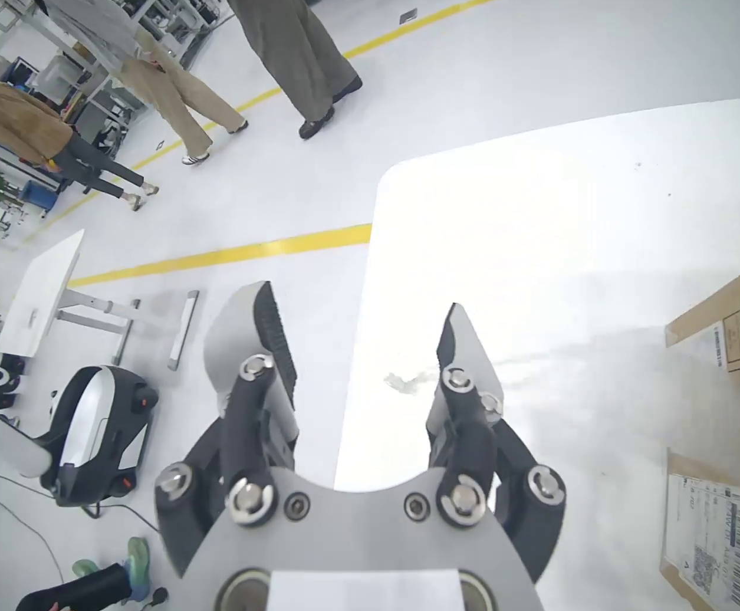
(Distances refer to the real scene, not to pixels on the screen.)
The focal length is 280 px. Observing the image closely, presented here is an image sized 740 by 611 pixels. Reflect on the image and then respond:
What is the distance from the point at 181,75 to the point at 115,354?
1.847 meters

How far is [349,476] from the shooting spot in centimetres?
36.5

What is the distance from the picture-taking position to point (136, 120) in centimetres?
328.8

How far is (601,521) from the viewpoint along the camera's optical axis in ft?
0.838

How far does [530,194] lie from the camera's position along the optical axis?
385 mm

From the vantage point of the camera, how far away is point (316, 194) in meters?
1.458

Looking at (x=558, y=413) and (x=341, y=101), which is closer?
(x=558, y=413)

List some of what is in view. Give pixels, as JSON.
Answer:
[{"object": "small clear scrap", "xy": [405, 383]}]

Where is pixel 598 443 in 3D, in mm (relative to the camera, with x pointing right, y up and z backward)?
(230, -139, -276)

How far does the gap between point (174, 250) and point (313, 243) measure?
117.5cm

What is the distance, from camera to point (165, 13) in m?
2.935

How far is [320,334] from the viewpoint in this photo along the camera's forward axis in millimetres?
1187

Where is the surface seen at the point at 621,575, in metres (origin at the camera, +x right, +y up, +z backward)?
(0.235, -0.251, -0.233)

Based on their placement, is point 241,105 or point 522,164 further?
point 241,105

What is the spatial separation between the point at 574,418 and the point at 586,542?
0.384 ft

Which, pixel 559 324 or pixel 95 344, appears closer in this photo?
pixel 559 324

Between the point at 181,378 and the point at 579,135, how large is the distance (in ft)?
5.830

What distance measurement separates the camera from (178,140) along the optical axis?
2.434 meters
